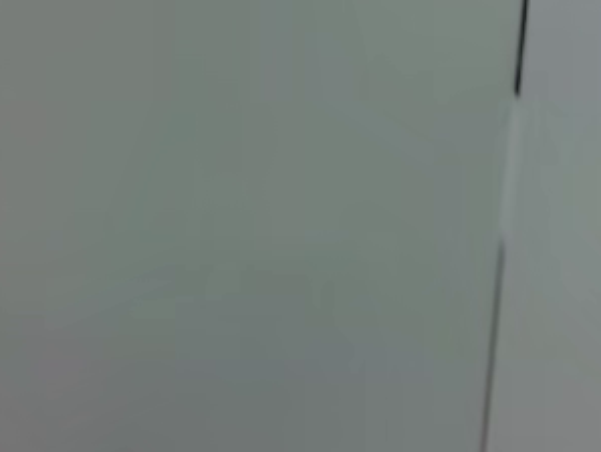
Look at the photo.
**depth from camera for the point at x=5, y=275
Roughly is fine. Say it as you would aloud.**
seventy-seven centimetres

**depth from camera for the point at x=541, y=111
Roughly is fine. Say it as you would aloud.**
seventy-four centimetres

**depth from camera for the point at x=208, y=13
Roughly is fine. Say it as you would aloud.**
seventy-five centimetres

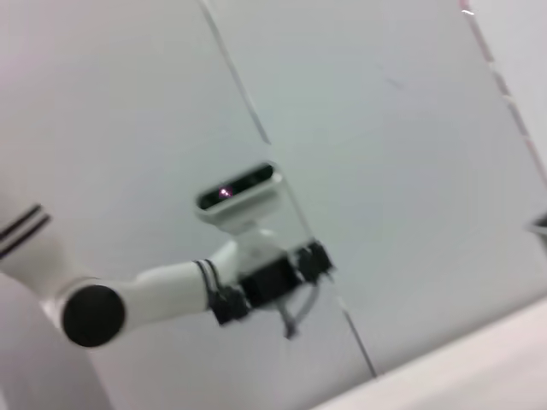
**depth from camera for the point at x=300, y=232
Roughly is fine. Say it as you would aloud.**
eighty-one centimetres

**depth from camera for the point at x=178, y=30
Roughly is fine. Say it as you would aloud.**
eighty-one centimetres

**depth from camera for the point at x=315, y=51
Roughly is fine. Say it as you would aloud.**
eighty-three centimetres

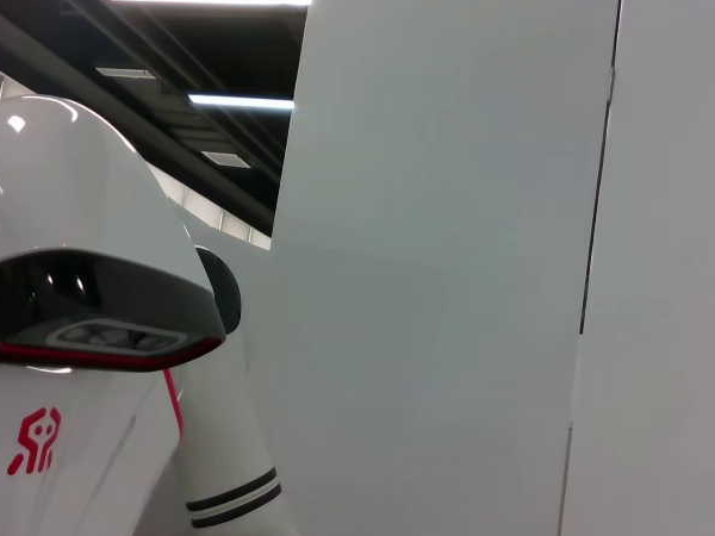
**depth from camera for the point at x=8, y=144
Roughly is fine. Say it as you would aloud.**
twenty-nine centimetres

**depth from camera for the point at x=541, y=365
Roughly is fine. Say it as you would aloud.**
eighty-one centimetres

**depth from camera for the point at x=312, y=500
Roughly is fine. Say it as you would aloud.**
eighty-three centimetres

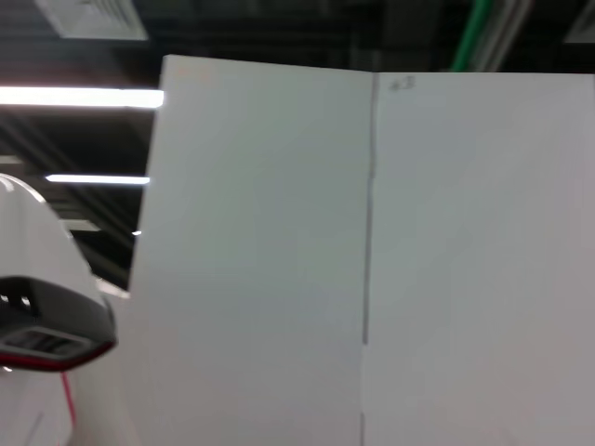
**depth from camera for the point at x=263, y=387
Roughly is fine. Say it as you would aloud.**
eighty-five centimetres

**depth from camera for the point at x=246, y=47
Roughly is fine. Say it as you would aloud.**
two hundred ninety-six centimetres

**depth from camera for the point at x=376, y=151
Roughly is fine. Say it as you would aloud.**
ninety-seven centimetres

